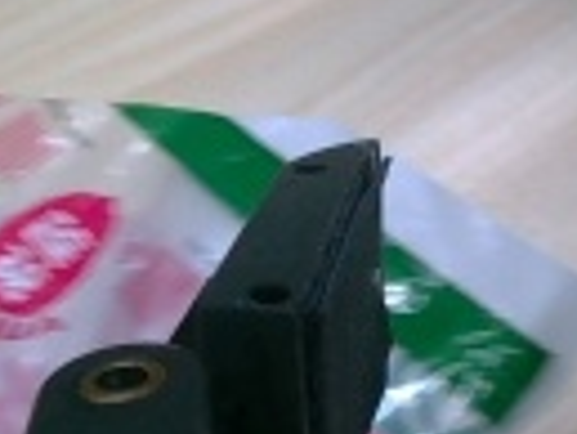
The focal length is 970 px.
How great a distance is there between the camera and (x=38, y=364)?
5.71 inches

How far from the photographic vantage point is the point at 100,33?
0.23 m

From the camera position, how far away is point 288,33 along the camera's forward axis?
0.23m

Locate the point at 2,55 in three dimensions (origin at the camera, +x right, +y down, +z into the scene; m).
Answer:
(-0.061, -0.036, 0.233)

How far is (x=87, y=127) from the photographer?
0.17 meters

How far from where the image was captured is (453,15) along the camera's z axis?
0.744ft

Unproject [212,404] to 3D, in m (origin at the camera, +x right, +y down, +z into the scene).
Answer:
(-0.005, 0.015, 0.079)

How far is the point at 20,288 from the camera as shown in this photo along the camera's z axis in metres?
0.15

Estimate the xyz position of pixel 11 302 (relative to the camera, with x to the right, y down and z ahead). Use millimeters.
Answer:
(-38, 12, 152)

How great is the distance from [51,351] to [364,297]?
0.219 ft

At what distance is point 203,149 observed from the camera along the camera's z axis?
6.28 inches

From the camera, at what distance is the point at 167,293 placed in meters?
0.14

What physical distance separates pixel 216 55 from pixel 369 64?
34 mm

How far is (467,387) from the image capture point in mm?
123
